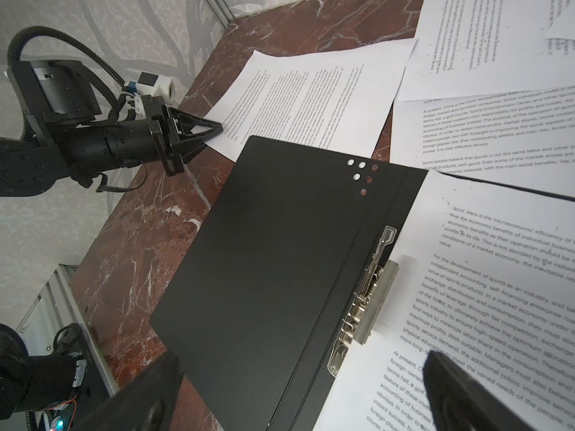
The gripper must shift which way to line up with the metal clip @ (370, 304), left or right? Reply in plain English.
Relative to my fingers, the metal clip @ (370, 304) is on my right.

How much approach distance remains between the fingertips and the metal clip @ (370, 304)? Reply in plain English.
Only counting the approach direction, the metal clip @ (370, 304) is forward of the fingertip plane by 9.0 cm.

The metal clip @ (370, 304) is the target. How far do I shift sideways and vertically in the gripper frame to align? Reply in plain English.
The sideways and vertical offset from the gripper's axis to the metal clip @ (370, 304) is 6.1 cm to the right and 6.1 cm down.

